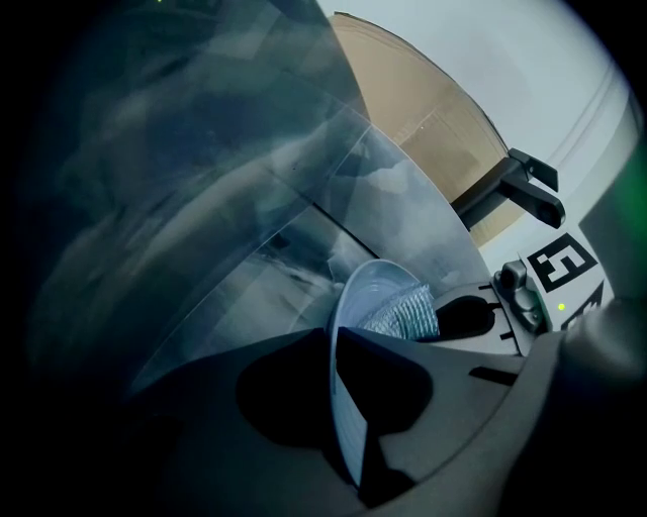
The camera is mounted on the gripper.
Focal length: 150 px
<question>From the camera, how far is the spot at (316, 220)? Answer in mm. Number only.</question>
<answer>194</answer>
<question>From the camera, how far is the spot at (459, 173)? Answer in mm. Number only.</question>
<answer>223</answer>
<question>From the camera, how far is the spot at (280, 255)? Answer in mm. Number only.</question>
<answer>127</answer>
